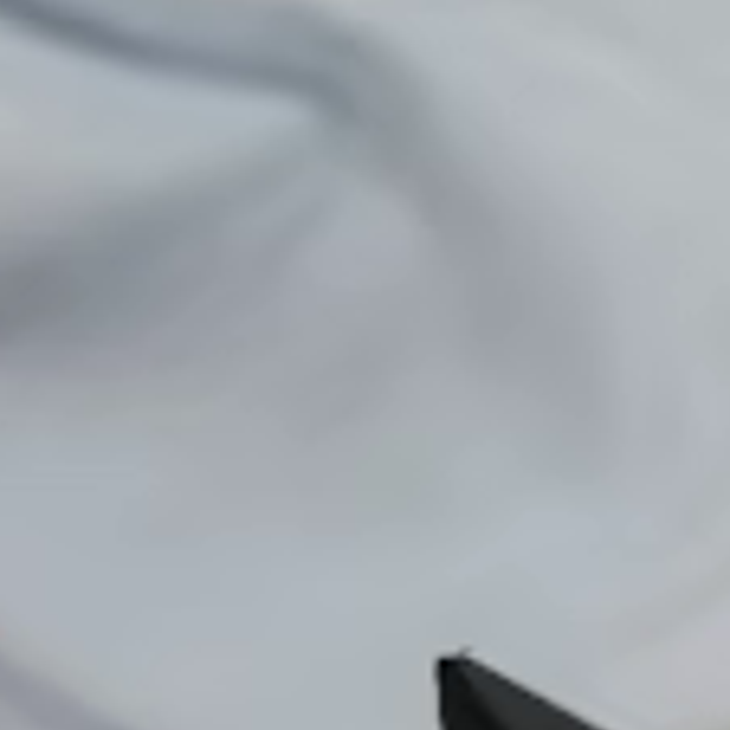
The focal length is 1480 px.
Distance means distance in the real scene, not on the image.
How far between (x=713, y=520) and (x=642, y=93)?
84 mm

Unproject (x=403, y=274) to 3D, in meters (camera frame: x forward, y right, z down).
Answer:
(0.306, 0.008, -0.018)

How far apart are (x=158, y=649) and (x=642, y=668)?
9.6cm

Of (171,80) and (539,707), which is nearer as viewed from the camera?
(539,707)

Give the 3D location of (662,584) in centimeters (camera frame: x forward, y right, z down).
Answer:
(29.7, 5.7, 4.3)

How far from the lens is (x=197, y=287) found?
30.9 centimetres

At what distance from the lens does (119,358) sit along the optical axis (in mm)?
311

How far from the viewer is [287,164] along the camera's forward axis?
30.7 cm

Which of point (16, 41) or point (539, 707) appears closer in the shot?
point (539, 707)

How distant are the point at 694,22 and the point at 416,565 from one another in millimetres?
119

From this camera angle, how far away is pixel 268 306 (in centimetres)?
30.8

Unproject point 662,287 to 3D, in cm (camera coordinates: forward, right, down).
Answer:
(29.9, 5.7, -1.5)

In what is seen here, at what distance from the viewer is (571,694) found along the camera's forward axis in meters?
0.295

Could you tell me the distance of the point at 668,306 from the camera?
0.980 feet

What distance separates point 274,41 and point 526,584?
12.1 cm

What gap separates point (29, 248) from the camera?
308 mm

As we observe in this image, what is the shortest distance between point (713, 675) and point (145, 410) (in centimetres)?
12.4

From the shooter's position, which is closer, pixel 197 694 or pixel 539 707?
pixel 539 707

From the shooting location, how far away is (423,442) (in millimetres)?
305

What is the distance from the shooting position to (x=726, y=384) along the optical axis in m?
0.297

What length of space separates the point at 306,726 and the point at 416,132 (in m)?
0.122
